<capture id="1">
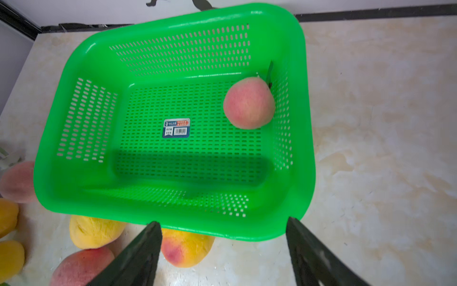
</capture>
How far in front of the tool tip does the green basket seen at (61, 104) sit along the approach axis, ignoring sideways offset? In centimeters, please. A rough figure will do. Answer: 19 cm
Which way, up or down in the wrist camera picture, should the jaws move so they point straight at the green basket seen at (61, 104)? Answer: up
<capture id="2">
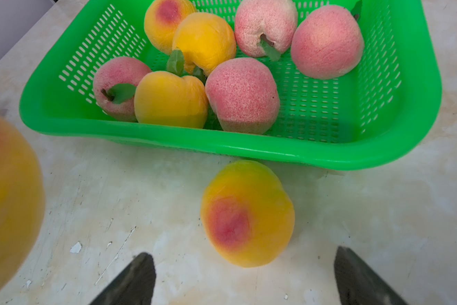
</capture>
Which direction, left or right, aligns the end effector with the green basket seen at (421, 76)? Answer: right
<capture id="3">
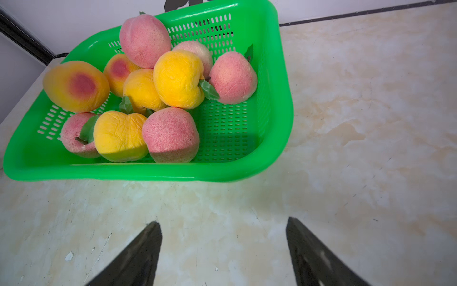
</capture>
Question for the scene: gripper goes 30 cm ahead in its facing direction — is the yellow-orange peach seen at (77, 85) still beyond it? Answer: nope
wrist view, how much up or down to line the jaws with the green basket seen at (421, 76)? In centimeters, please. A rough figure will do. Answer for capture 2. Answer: up 5 cm
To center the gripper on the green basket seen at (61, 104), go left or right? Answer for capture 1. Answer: left
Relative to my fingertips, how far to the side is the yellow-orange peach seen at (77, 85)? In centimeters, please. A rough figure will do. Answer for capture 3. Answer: left 21 cm
